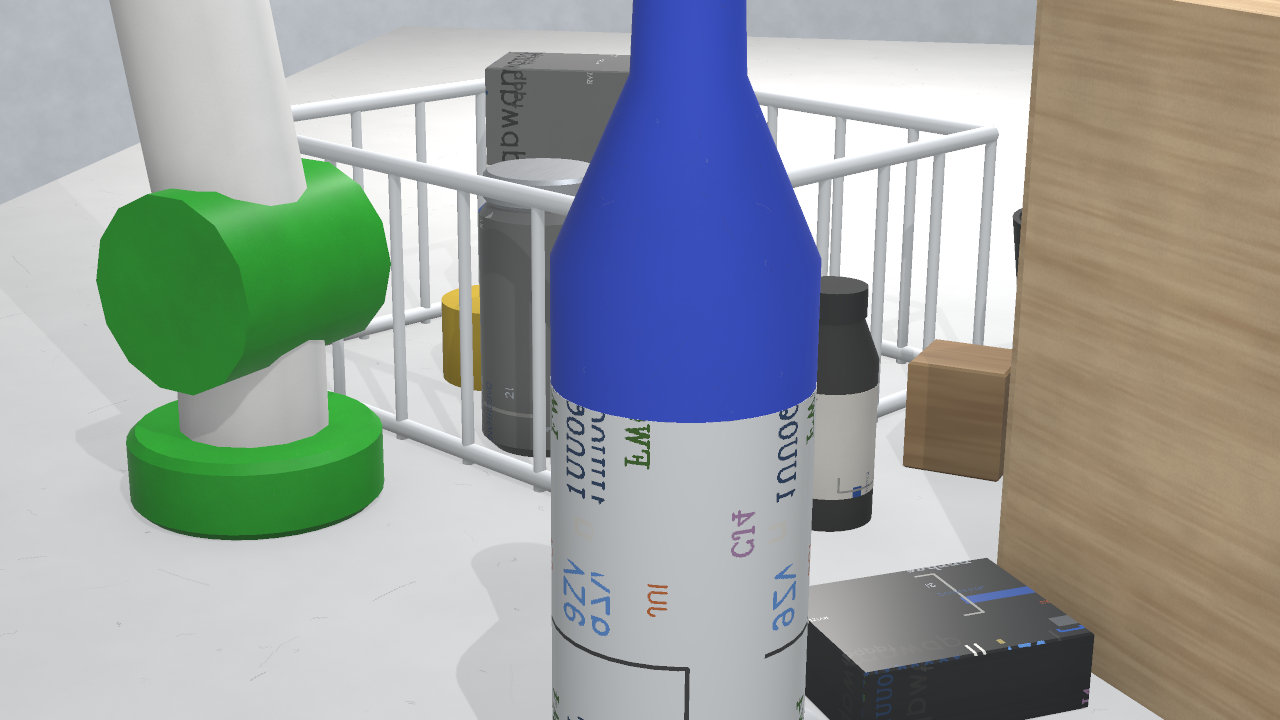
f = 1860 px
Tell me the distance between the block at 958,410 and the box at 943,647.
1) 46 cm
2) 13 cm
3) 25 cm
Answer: 3
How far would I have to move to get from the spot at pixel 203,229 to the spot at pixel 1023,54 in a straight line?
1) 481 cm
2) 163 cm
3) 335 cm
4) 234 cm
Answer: 2
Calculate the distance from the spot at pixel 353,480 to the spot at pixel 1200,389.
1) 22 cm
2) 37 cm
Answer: 2
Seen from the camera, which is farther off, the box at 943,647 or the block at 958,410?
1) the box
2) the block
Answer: 2
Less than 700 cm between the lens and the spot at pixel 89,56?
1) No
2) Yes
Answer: 2
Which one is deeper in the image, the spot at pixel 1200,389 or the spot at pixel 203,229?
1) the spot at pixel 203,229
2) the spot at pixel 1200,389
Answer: 1
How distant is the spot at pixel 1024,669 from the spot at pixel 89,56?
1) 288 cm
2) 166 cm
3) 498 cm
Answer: 1
